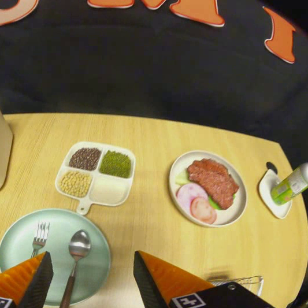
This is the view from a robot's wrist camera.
the spoon at column 72, row 272 depth estimate - 23.4 centimetres.
which farther the plate at column 19, row 237 vs the spot at column 120, row 42 - The spot at column 120, row 42.
farther object (the spot at column 24, row 78 | the spot at column 195, row 257) - The spot at column 24, row 78.
closer: the spot at column 206, row 247 or the spot at column 207, row 165 - The spot at column 206, row 247.
the spot at column 22, row 168 camera depth - 37.2 centimetres.
distance from the plate at column 19, row 237 to the spot at column 206, row 247 - 36.9 centimetres.
direct distance the spot at column 22, row 168–the spot at column 165, row 239 - 37.5 centimetres.
